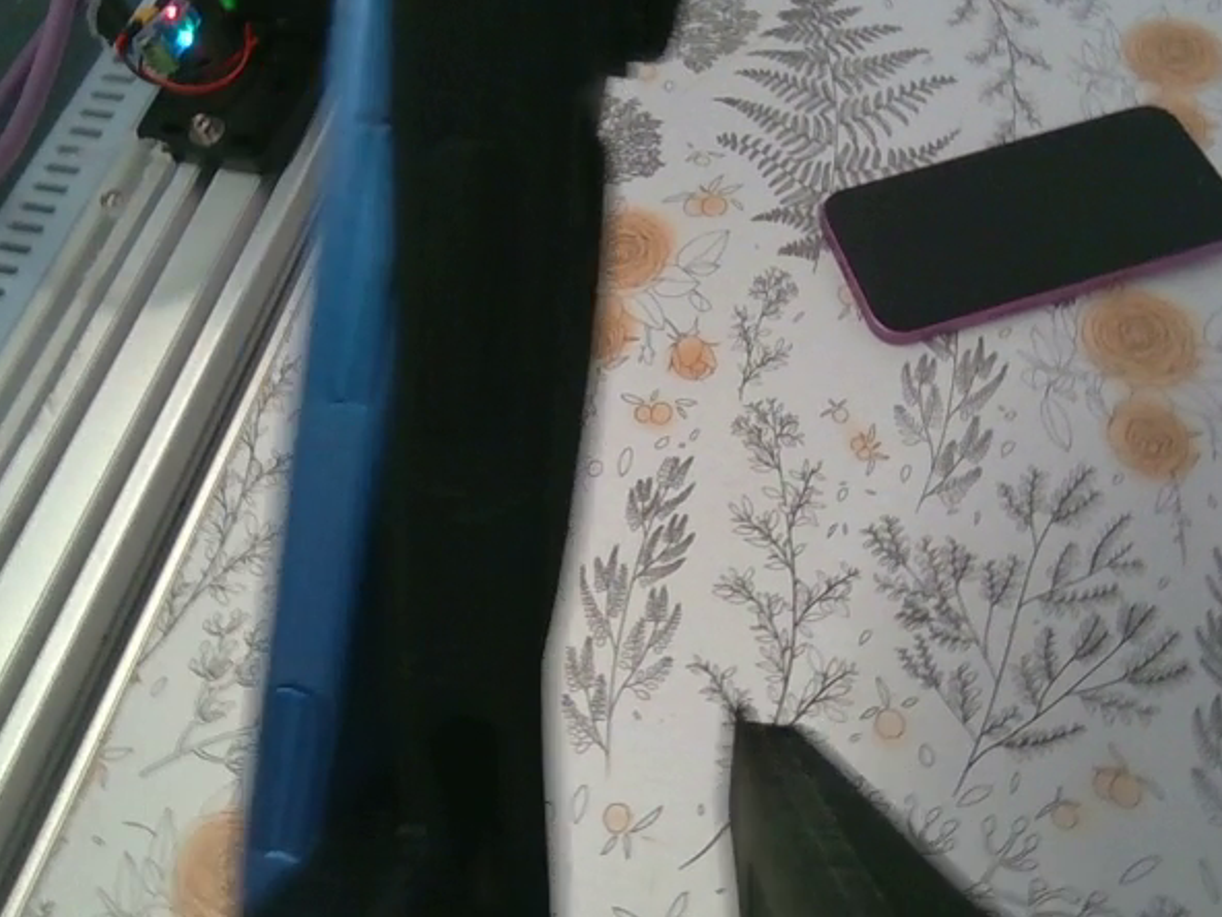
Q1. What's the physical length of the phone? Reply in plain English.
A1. About 14.9 centimeters.

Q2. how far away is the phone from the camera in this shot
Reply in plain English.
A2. Looks like 33.6 centimeters.

